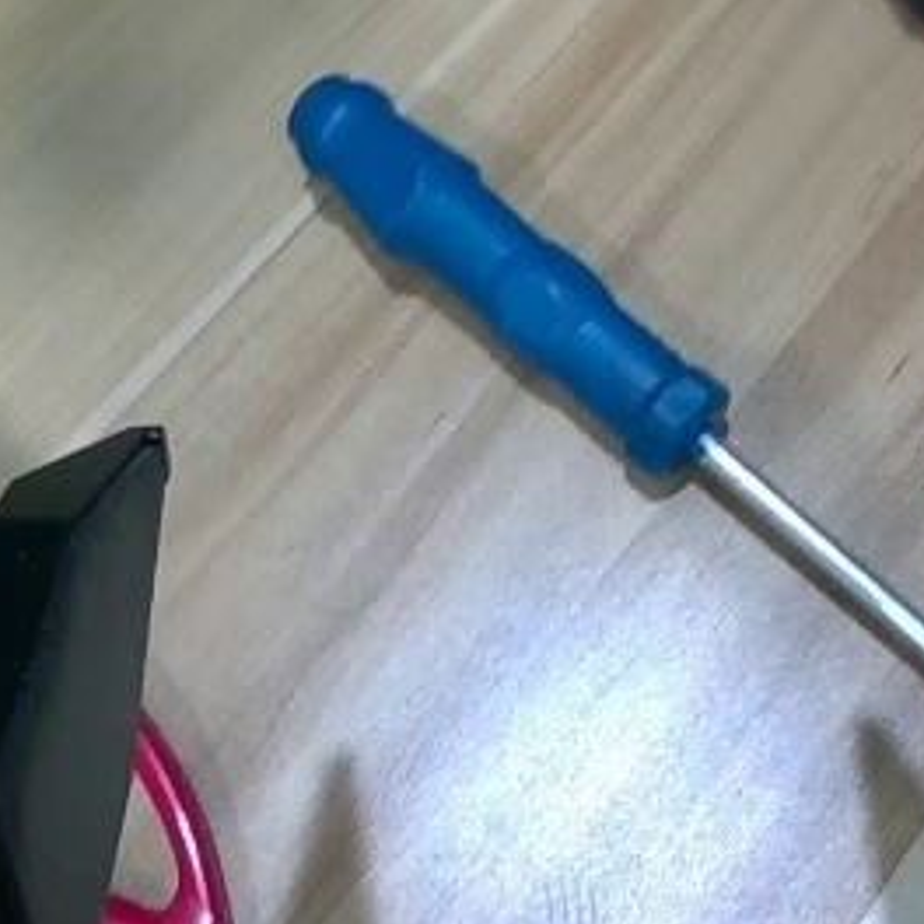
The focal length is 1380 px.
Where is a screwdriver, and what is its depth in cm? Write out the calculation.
Position in the image: (414, 190)
Edge pixels: (618, 436), (683, 362)
Span in the image = sqrt((683 - 618)**2 + (436 - 362)**2) = 98 px
Real span ~ 1.6 cm
Distance = focal length * real span / span in the image = 1380 * 1.6 / 98 = 22.5 cm
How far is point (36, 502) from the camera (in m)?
0.106
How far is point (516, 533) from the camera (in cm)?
22.5
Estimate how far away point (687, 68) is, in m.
0.256
